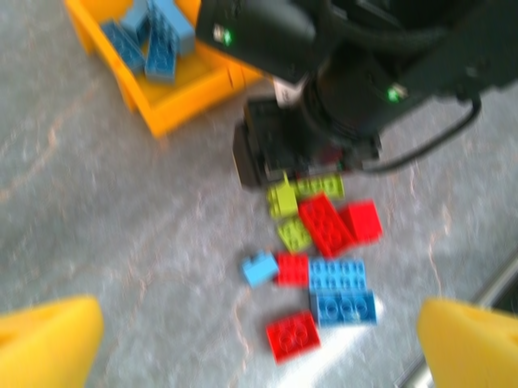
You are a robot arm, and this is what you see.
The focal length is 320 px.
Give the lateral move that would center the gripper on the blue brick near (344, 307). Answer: Right: 88 millimetres.
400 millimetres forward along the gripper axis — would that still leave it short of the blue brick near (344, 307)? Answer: No.
